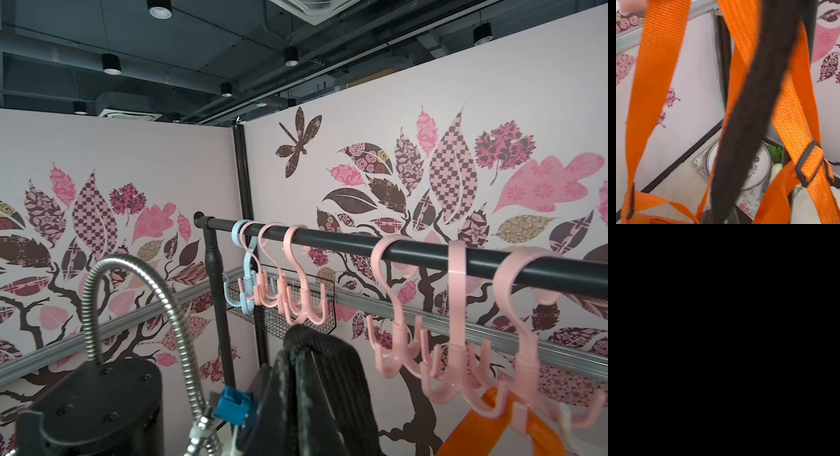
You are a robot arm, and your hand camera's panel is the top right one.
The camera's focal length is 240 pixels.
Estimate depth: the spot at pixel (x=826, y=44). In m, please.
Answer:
The depth is 0.583 meters.
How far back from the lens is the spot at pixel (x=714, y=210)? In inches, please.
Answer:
Its depth is about 3.6 inches.
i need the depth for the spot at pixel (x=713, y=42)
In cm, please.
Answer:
Roughly 78.2 centimeters.
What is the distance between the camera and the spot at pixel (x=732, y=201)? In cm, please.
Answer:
It's 9.3 centimeters away.
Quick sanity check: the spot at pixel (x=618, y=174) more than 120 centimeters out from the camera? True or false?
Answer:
False
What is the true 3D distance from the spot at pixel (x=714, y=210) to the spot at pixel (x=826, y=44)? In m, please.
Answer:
I get 0.580 meters.
